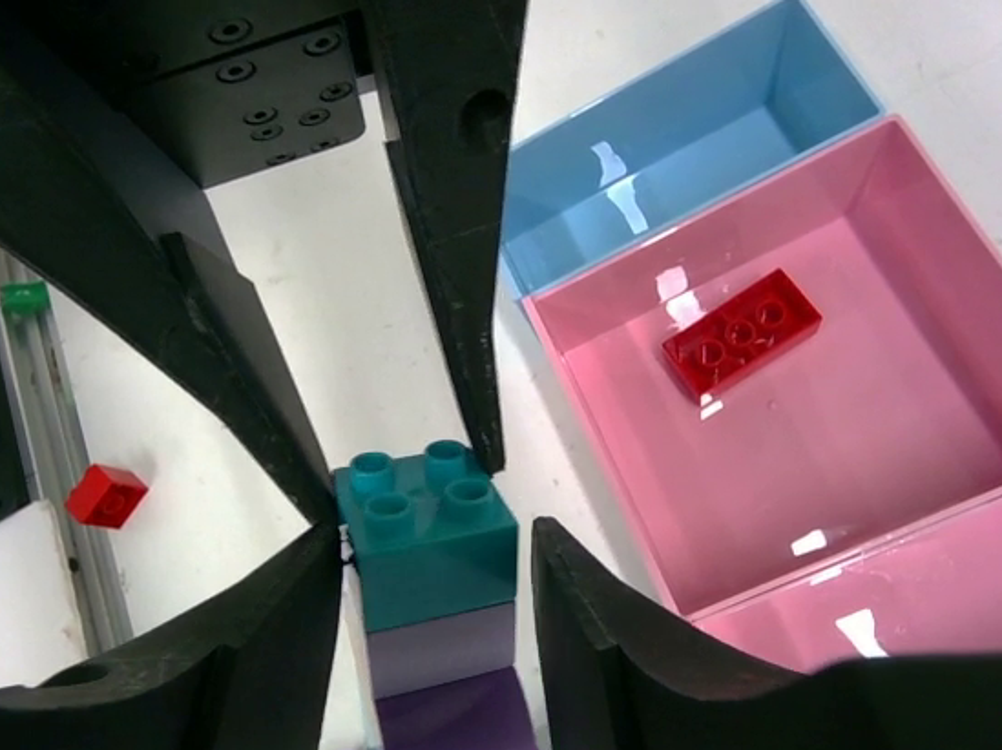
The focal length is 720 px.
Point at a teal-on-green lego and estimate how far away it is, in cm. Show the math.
Position in the image: (431, 524)
Opposite edges: (353, 546), (509, 512)
Apparent span = √((509 − 353)² + (546 − 512)²) = 160 px
Physical span ≈ 3.0 cm
Depth = focal length × physical span / apparent span = 720 × 3.0 / 160 = 13.5 cm
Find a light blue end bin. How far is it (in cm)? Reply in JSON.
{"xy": [710, 123], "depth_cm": 36.9}
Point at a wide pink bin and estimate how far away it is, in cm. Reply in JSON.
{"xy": [862, 464], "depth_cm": 32.3}
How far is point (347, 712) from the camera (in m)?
0.373
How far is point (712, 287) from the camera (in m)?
0.361
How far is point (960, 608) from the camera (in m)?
0.301
